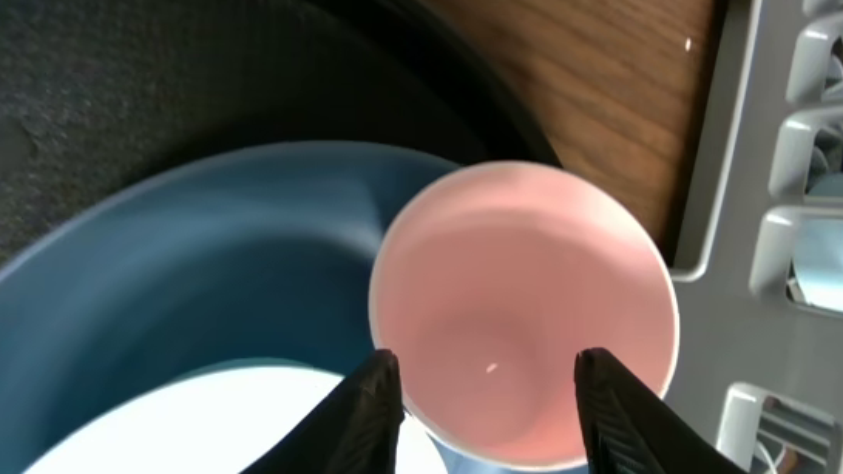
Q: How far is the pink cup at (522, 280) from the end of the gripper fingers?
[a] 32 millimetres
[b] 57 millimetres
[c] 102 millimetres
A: [b]
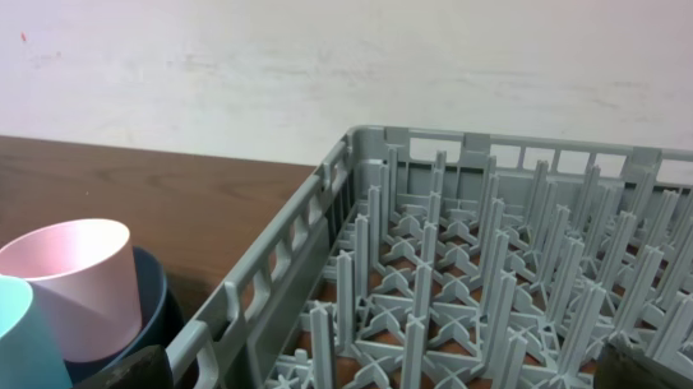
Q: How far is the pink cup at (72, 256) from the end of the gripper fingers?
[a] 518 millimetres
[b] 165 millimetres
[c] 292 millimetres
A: [c]
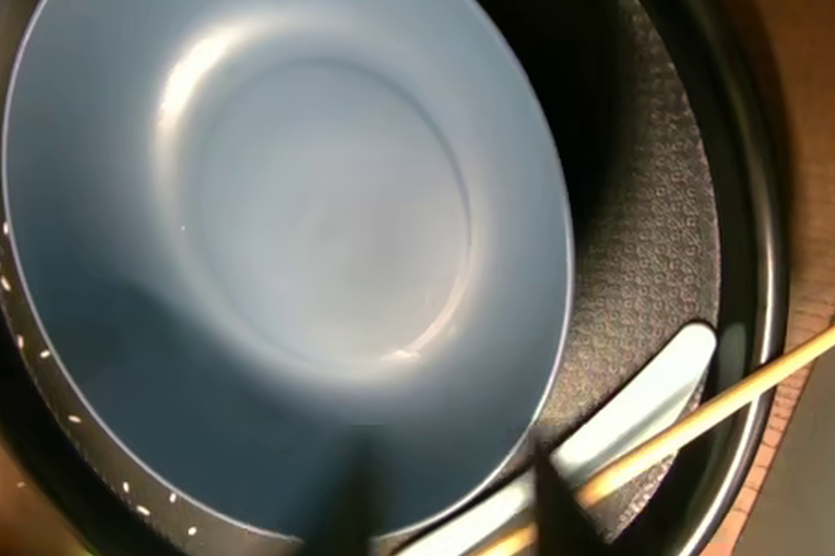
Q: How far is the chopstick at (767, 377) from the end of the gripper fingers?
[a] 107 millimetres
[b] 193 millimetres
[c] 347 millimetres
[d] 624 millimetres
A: [a]
